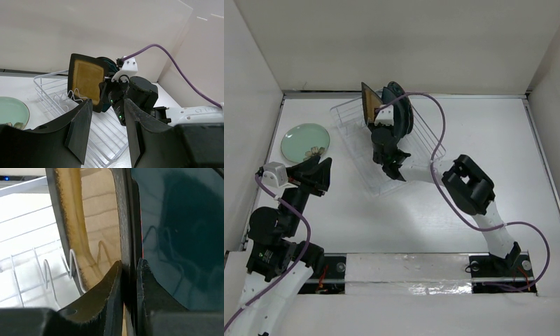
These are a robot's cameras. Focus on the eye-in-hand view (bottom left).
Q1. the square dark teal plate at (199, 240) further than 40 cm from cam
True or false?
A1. false

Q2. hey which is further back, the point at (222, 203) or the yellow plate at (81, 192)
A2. the yellow plate at (81, 192)

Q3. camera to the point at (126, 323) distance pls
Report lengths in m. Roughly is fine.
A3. 0.13 m

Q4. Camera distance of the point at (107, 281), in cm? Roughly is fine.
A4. 11 cm

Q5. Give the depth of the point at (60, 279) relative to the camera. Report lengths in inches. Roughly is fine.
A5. 13 in

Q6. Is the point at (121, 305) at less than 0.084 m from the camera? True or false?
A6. false

